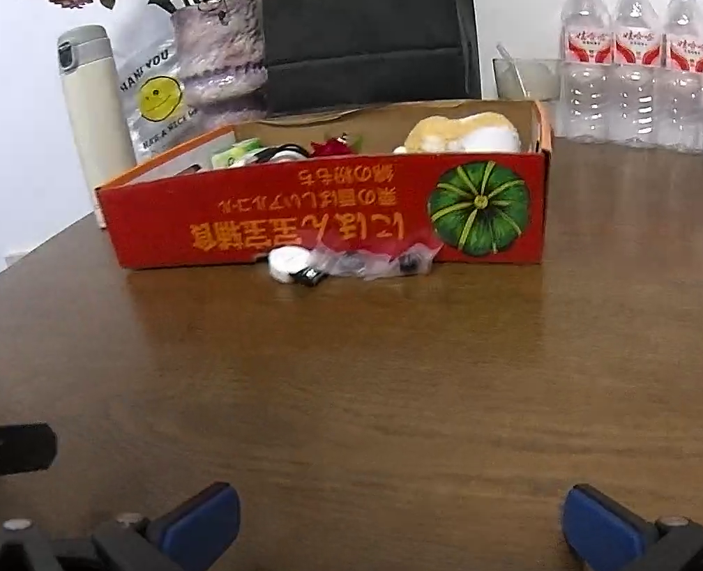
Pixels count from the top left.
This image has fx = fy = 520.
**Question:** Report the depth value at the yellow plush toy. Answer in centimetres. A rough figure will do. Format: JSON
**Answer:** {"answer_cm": 44}

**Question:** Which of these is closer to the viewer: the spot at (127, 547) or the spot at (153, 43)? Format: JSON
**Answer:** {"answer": "spot at (127, 547)"}

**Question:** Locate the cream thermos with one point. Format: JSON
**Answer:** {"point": [95, 93]}

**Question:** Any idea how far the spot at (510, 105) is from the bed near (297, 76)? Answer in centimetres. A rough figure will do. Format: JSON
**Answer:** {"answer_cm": null}

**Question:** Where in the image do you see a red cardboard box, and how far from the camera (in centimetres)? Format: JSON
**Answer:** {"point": [333, 219], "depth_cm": 33}

